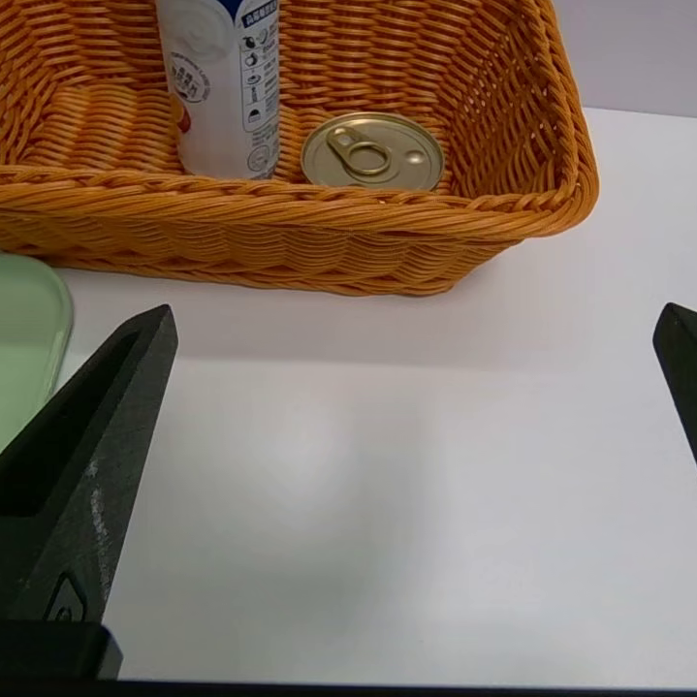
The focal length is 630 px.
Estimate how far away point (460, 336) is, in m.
0.316
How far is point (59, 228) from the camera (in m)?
0.262
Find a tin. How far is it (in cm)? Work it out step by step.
Position in the image: (368, 150)
Edge pixels: (303, 147), (442, 153)
Size in the image = √((442 − 303)² + (153 − 147)²) = 139 px
Real size ≈ 6.7 cm
Distance = focal length × real size ÷ size in the image = 630 × 6.7 ÷ 139 = 30.4 cm
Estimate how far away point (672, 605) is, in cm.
25.0
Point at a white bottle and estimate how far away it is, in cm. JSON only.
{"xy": [218, 31], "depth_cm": 24.7}
